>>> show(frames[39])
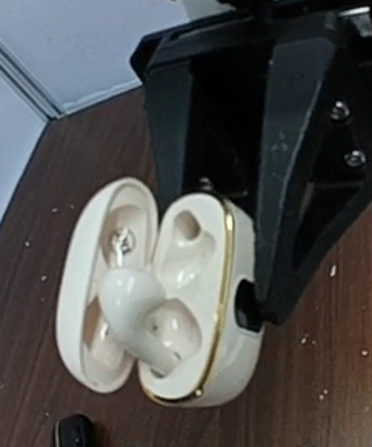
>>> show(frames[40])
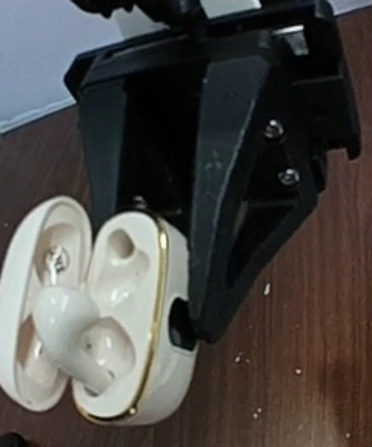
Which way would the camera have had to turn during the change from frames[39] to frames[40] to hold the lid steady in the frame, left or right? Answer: Left.
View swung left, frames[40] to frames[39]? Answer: Yes.
